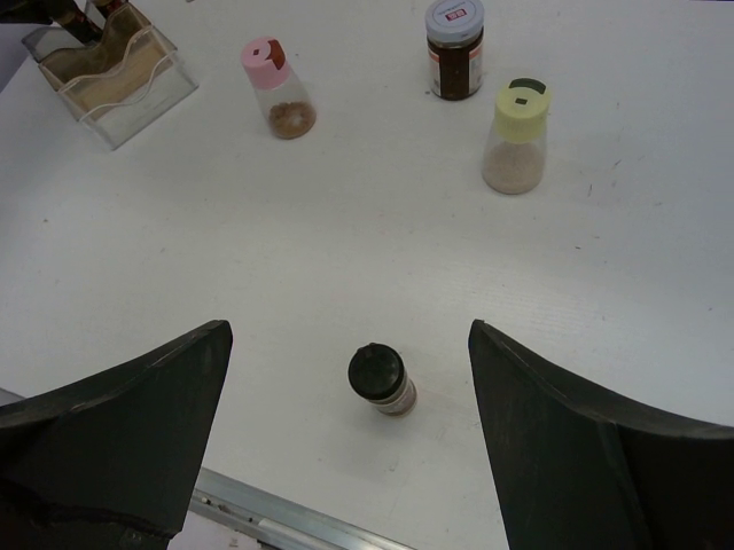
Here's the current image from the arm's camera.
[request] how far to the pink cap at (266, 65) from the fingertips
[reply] 42.2 centimeters
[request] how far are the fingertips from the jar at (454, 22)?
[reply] 43.3 centimeters
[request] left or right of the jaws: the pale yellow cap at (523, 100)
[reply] right
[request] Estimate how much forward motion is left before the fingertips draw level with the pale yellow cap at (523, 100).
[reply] 28.7 centimeters
